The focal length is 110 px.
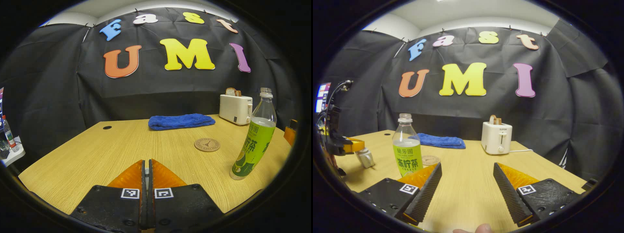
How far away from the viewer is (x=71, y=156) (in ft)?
0.700

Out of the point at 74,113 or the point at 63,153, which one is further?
the point at 74,113

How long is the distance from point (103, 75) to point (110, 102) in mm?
248

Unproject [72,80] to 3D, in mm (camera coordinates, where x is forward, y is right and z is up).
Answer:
(558, -642, 331)

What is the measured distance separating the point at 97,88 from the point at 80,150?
0.542 meters

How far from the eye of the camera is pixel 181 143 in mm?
301

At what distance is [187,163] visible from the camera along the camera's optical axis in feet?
0.669

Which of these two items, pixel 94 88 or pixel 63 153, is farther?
pixel 94 88

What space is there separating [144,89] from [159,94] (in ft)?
0.319

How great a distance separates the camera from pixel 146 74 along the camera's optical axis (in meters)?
0.573

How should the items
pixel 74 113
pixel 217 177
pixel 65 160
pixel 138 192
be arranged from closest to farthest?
pixel 138 192 → pixel 217 177 → pixel 65 160 → pixel 74 113

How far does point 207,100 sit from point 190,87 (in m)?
0.136

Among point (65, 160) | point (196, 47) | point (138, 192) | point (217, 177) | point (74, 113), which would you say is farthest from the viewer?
point (74, 113)

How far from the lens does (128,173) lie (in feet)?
0.340

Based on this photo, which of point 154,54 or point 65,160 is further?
point 154,54

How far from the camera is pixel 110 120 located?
2.239 ft

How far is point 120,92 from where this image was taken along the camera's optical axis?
610mm

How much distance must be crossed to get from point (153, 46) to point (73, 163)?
2.614 feet

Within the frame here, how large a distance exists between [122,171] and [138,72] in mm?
596

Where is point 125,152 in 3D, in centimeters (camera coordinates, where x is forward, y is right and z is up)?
(26.6, -8.4, -11.8)

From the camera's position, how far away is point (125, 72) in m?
0.590

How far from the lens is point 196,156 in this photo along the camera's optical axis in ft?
0.728

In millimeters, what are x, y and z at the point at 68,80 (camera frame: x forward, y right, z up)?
(525, -661, 322)
